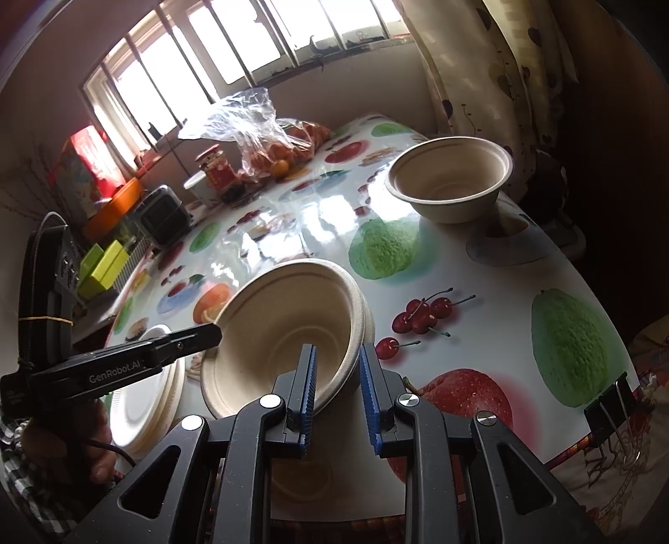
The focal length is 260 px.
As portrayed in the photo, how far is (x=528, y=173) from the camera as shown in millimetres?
400

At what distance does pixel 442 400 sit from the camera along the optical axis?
14.3cm

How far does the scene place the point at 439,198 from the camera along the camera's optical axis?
0.830ft

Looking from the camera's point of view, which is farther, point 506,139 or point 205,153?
point 205,153

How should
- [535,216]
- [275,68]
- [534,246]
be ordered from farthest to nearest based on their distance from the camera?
[275,68] > [535,216] > [534,246]

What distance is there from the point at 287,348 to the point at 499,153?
26.8 cm

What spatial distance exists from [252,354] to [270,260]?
147 millimetres

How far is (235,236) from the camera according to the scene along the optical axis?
1.320ft

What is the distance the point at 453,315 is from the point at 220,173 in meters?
0.525

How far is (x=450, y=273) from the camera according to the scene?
0.198 meters

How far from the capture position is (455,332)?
0.167 meters

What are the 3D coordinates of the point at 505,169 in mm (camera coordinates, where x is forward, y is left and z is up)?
(176, -153, 103)

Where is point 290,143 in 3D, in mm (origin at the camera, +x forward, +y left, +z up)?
(477, 91, 295)

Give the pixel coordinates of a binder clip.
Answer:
[606, 402]

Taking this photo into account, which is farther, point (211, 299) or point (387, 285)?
point (211, 299)

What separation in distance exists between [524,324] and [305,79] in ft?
2.462

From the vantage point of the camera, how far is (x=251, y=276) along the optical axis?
31.0cm

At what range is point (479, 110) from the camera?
0.360m
